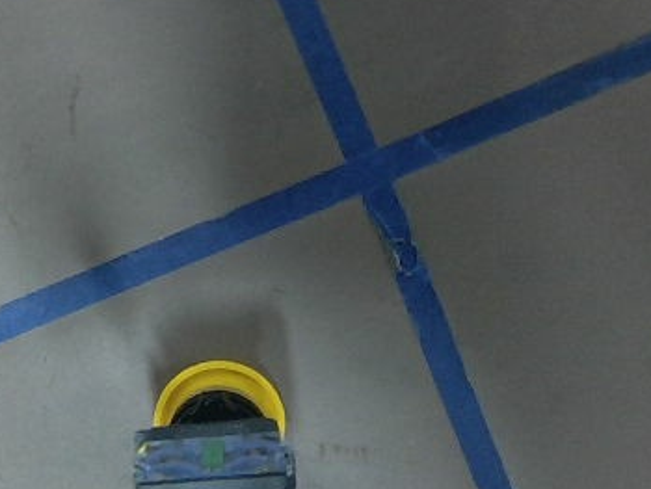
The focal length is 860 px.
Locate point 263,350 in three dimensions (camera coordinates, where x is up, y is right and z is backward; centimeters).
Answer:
(-3.2, -1.9, -25.7)

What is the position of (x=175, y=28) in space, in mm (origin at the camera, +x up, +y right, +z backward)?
(61, -42, -242)

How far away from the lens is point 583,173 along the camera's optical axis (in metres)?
0.262

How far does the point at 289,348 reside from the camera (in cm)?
25.8

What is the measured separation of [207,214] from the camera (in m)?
0.250

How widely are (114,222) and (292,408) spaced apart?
0.078 m

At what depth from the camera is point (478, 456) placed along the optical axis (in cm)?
27.0

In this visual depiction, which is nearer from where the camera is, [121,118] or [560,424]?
[121,118]

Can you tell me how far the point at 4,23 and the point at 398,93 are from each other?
0.371 ft

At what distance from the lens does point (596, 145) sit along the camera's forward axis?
26.1 centimetres

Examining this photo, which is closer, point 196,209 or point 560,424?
point 196,209

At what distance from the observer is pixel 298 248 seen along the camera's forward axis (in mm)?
255

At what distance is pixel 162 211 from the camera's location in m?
0.248

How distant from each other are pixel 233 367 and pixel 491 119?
4.08 inches

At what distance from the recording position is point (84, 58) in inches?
9.43

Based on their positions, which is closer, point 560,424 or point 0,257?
point 0,257

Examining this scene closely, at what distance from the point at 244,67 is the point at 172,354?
8.7 cm

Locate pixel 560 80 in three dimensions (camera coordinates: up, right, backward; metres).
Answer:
(0.047, 0.066, -0.257)

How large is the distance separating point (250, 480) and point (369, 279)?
89mm

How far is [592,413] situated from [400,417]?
0.059m

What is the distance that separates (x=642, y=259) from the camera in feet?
0.878
